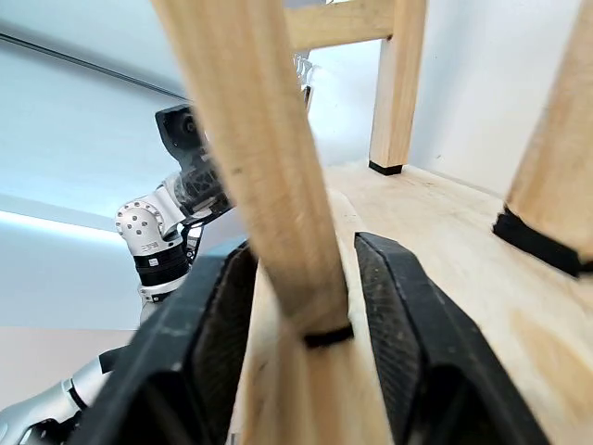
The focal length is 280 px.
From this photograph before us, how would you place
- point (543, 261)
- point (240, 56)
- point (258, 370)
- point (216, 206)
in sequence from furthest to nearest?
point (216, 206) → point (543, 261) → point (258, 370) → point (240, 56)

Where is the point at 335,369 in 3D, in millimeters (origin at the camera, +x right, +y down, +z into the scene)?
(12, 47, 98)

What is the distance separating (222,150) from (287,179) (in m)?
0.02

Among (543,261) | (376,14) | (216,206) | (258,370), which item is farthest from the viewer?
(216,206)

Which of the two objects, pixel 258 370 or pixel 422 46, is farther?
pixel 422 46

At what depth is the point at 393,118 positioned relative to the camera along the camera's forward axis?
0.25 metres

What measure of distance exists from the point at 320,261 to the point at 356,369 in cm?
4.2

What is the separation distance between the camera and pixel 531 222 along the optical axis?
0.15 m

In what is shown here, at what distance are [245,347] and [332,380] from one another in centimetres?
3.6

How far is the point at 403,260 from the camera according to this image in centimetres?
7.2

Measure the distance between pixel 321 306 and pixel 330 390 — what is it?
1.06 inches

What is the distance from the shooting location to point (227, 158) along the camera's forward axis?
0.233 ft

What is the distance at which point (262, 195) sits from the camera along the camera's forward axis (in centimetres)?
7.4

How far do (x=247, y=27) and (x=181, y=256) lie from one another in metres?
0.34

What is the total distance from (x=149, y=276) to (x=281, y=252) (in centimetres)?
32.3

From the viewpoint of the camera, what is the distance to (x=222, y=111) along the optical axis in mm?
68

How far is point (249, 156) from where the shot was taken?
7.1 cm

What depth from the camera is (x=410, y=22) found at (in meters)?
0.22

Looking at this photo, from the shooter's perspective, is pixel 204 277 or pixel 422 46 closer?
pixel 204 277

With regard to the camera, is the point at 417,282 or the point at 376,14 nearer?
the point at 417,282

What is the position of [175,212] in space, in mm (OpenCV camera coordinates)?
(-147, -24, 329)

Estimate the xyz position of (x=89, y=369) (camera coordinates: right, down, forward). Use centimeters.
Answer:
(-24.8, 15.9, 32.8)

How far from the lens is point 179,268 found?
1.177 ft
